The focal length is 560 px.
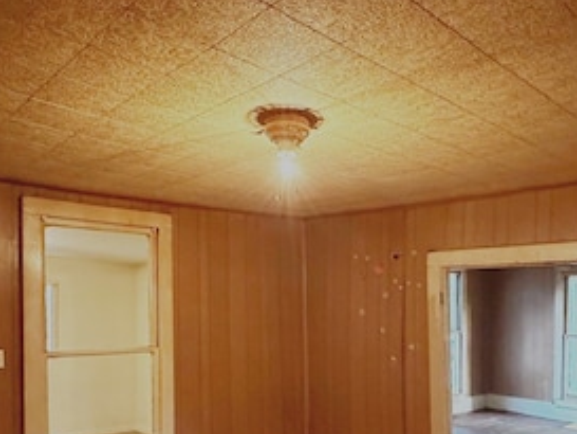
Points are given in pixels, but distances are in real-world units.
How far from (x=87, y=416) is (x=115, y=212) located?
3899 millimetres

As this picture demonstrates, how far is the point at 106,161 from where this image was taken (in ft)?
10.6

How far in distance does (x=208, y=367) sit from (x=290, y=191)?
1.60m

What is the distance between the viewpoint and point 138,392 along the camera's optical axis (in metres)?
7.20

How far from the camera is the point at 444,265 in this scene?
4.11 metres

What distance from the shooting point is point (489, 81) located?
213 cm

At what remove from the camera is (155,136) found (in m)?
2.79

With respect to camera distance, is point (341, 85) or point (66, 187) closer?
point (341, 85)

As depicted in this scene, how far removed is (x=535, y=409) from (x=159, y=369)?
5998mm

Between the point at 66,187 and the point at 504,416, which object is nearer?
the point at 66,187

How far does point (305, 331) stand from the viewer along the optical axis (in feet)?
16.8

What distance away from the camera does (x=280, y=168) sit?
3.46 m

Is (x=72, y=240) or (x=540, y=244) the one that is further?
(x=72, y=240)

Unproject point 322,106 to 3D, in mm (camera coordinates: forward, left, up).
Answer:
(2372, -139, 411)

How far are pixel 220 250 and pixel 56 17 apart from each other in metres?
3.10

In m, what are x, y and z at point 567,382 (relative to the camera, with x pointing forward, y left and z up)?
(7.50, -3.96, -2.37)

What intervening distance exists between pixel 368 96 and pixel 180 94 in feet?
2.35

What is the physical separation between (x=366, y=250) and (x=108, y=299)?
13.3 feet

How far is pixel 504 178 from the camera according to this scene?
3515mm

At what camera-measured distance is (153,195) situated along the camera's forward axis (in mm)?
4136

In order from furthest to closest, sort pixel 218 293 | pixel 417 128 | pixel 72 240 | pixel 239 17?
pixel 72 240 → pixel 218 293 → pixel 417 128 → pixel 239 17

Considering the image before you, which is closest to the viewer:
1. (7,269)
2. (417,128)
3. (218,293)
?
(417,128)

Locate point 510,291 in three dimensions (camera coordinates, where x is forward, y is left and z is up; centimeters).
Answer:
(846, -343, -120)
